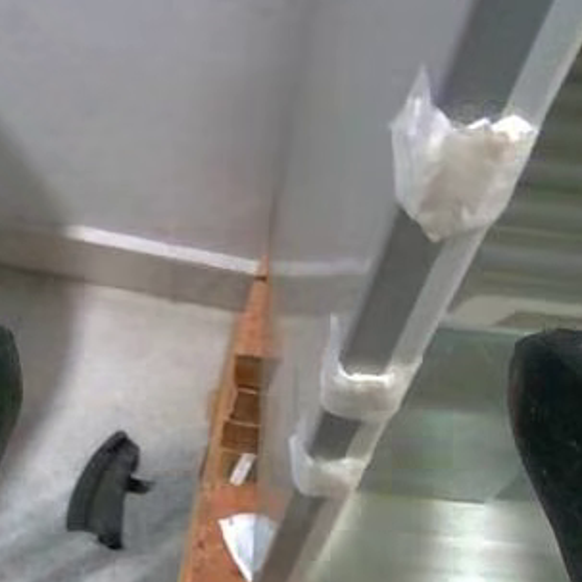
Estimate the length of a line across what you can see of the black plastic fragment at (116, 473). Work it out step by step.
Real size ≈ 10.8 cm
Endpoints: (92, 532), (131, 441)
Size in pixels = √((131 - 92)² + (532 - 441)²) = 99 px
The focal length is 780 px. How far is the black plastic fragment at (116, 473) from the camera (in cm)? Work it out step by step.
Depth = focal length × real size / size in pixels = 780 × 10.8 / 99 = 85.1 cm
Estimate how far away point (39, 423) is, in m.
0.88
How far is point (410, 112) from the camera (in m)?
0.23
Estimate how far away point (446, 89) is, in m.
0.21
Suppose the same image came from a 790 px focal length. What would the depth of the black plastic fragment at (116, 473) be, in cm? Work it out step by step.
Depth = focal length × real size / size in pixels = 790 × 10.8 / 99 = 86.2 cm
